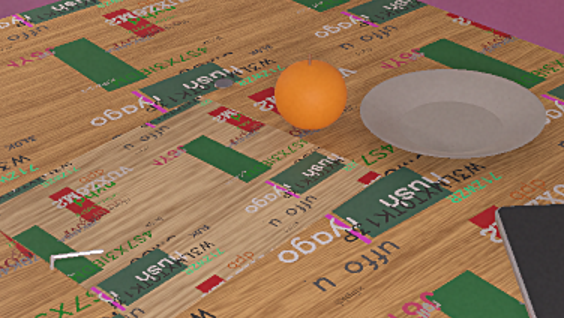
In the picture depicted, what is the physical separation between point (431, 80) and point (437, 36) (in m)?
0.131

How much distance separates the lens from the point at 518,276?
68.8cm

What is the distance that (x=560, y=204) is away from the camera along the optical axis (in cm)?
75.6

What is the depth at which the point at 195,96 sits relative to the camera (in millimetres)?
948

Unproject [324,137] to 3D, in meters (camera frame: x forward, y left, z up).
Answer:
(0.872, -0.038, 0.019)

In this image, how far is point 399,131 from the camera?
866 millimetres

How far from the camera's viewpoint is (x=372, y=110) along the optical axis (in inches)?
34.54

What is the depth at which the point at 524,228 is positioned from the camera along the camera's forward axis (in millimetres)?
732

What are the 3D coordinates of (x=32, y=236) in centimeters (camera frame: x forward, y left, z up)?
(76.1, 19.2, -5.9)

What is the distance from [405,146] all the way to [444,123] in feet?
0.231

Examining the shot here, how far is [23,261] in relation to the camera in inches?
28.99

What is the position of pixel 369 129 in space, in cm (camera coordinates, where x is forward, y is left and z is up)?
(84.1, -7.5, 2.5)

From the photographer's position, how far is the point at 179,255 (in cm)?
73.3

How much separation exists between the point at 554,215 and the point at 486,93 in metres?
0.190

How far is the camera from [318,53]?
101.8cm
